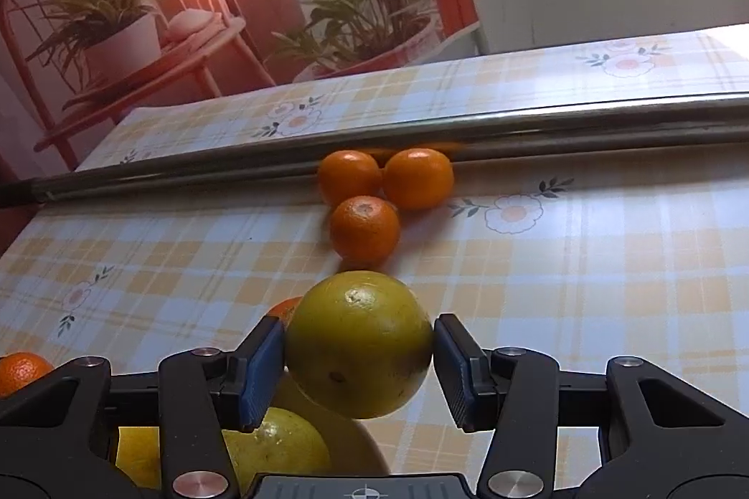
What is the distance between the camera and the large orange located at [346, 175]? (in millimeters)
Approx. 314 millimeters
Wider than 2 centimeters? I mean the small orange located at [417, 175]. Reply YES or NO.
YES
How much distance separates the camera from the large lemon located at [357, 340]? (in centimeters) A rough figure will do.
Approx. 13 centimeters
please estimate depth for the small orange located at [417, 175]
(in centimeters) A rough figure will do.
Approx. 29 centimeters
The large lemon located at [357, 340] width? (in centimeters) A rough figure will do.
Approx. 4 centimeters
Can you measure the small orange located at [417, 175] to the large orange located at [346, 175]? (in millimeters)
Approx. 45 millimeters
